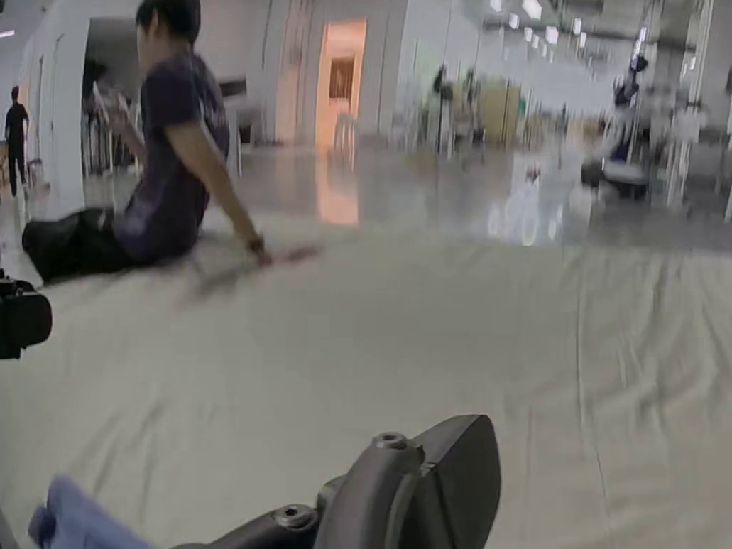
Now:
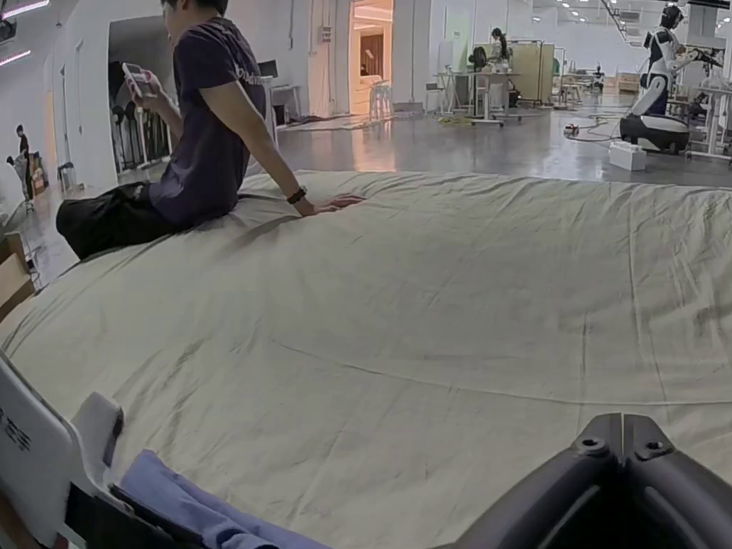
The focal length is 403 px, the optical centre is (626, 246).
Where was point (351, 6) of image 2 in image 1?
[324, 29]
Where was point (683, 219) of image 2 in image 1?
[633, 290]
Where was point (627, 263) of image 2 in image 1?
[575, 341]
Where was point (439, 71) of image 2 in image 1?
[405, 103]
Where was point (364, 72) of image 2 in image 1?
[332, 96]
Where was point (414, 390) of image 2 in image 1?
hidden
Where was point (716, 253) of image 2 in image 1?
[663, 330]
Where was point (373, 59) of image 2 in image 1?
[342, 84]
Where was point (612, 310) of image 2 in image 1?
[557, 395]
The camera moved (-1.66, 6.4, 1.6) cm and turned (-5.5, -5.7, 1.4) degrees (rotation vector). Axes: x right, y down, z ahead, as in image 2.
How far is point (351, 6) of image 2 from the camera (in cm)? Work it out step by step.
In image 1: (324, 29)
Lens distortion: too large to triangulate
Estimated depth ≈ 531.3 cm
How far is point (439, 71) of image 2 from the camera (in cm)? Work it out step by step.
In image 1: (405, 103)
Lens distortion: too large to triangulate
Estimated depth ≈ 607.5 cm
